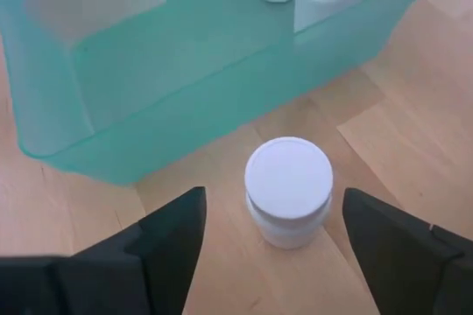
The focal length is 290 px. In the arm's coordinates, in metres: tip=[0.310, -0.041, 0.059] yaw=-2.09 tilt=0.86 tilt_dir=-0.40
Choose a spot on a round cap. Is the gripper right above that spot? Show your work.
Round cap: pixel (288, 173)
Where the gripper would land: (277, 206)
Gap right in the image ~ 0.005 m
Gap up in the image ~ 0.012 m
Image right, in the arm's axes = (cos(yaw), sin(yaw)) = (cos(-2.09), sin(-2.09)) = (-0.496, -0.868)
Image up, in the arm's axes = (-sin(yaw), cos(yaw)) = (0.868, -0.496)
Move = gap right * image right + gap up * image up = 0.005 * (-0.496, -0.868) + 0.012 * (0.868, -0.496) = (0.008, -0.010) m
Goal = tip + move = (0.310, -0.041) + (0.008, -0.010) = (0.318, -0.051) m
Length of the move = sqrt(0.008**2 + (-0.010)**2) = 0.013 m
Lined up (within 0.02 m)? 0.013 < 0.02, so yes
